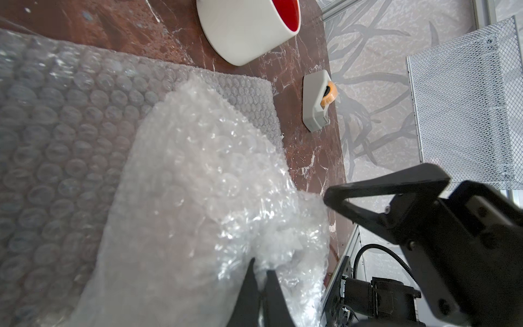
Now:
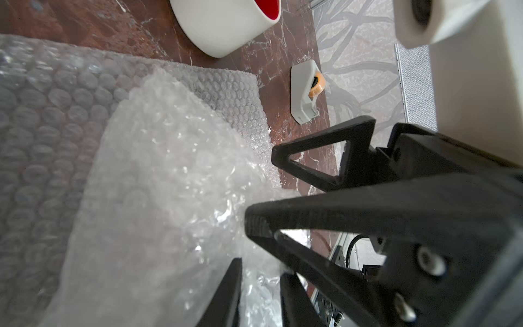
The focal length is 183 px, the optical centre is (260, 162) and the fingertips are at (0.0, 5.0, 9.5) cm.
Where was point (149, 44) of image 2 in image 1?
[178, 51]
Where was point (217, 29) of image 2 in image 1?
[240, 39]
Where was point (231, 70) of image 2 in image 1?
[249, 76]
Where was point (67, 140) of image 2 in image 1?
[103, 138]
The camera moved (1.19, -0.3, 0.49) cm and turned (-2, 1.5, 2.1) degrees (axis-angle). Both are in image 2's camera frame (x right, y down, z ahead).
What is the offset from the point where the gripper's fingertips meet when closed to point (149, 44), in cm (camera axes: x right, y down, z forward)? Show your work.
Same point in image 1: (178, 51)
Lens distortion: small
With the camera's turn undone = (178, 51) rotated by (2, -1.5, -2.1) degrees = (166, 44)
Parallax in x = 166 - 149 = 17 px
Pixels from centre = 166 - 260 = -94 px
Depth = (focal length * move right - pixels from centre * move ahead) / parallax = (183 * 1.19 - (-94) * 0.49) / 17 = (217.77 - (-46.06)) / 17 = 263.83 / 17 = 15.5 cm
Right of the camera: about -9.4 cm
Down from the camera: about -9.4 cm
From the fingertips = (right, down, depth) - fingertips = (-9.4, -9.4, 15.5) - (0.0, 5.0, 9.5) = (-9.4, -14.4, 6.0) cm
Between the fingers? no
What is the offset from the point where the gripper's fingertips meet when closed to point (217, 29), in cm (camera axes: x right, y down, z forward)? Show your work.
Same point in image 1: (240, 39)
Lens distortion: small
With the camera's turn undone = (240, 39) rotated by (2, -1.5, -2.1) degrees = (230, 30)
Parallax in x = 230 - 217 = 13 px
Pixels from centre = 230 - 260 = -30 px
Depth = (focal length * move right - pixels from centre * move ahead) / parallax = (183 * 1.19 - (-30) * 0.49) / 13 = (217.77 - (-14.7)) / 13 = 232.47 / 13 = 17.9 cm
Right of the camera: about -4.2 cm
Down from the camera: about -12.2 cm
From the fingertips = (right, down, depth) - fingertips = (-4.2, -12.2, 17.9) - (0.0, 5.0, 9.5) = (-4.2, -17.2, 8.4) cm
Between the fingers? no
